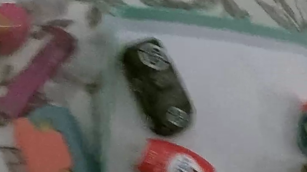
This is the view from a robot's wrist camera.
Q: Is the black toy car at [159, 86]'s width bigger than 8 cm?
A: No
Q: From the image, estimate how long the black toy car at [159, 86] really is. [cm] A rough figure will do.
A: About 7 cm
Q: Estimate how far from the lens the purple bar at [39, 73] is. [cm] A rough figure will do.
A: About 18 cm
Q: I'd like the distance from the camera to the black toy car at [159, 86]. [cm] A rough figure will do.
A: About 16 cm
